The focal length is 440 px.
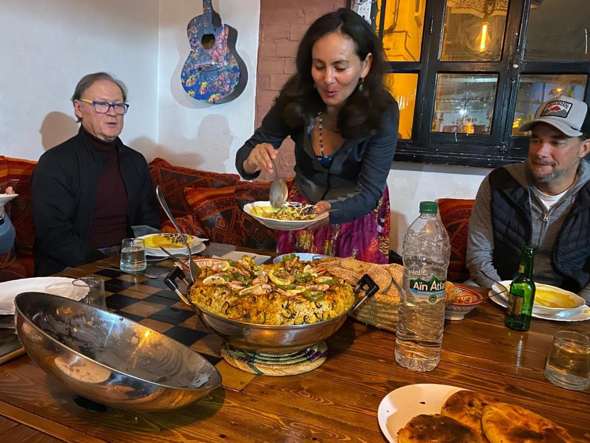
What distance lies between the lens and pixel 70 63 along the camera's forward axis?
2.82 m

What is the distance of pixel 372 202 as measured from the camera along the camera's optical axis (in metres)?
1.81

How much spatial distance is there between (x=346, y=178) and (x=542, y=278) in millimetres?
997

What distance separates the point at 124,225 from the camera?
2.49m

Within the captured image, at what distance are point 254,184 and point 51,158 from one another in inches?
44.8

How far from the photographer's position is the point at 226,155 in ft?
11.1

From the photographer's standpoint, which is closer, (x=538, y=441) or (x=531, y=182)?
(x=538, y=441)

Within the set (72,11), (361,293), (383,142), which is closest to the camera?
(361,293)

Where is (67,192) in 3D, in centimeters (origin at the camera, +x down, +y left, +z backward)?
(-14, 115, -222)

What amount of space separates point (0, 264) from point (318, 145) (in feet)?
5.77

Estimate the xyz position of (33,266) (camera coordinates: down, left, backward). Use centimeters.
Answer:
(24, 142, -240)

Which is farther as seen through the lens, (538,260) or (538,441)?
(538,260)

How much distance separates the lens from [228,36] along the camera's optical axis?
10.2 ft

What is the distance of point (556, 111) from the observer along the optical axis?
1.85m

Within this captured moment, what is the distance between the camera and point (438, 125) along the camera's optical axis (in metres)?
2.74

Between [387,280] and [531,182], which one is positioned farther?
[531,182]

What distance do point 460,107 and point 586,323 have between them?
5.87 feet

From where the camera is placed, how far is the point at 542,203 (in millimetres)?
1960

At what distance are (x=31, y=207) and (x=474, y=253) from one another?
2.32 m

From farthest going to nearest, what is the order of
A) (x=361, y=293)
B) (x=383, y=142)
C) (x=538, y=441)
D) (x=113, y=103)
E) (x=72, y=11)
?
(x=72, y=11), (x=113, y=103), (x=383, y=142), (x=361, y=293), (x=538, y=441)

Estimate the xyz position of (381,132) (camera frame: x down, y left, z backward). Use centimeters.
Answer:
(-36, -35, -177)

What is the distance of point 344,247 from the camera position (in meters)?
1.96

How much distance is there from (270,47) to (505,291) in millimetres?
2394
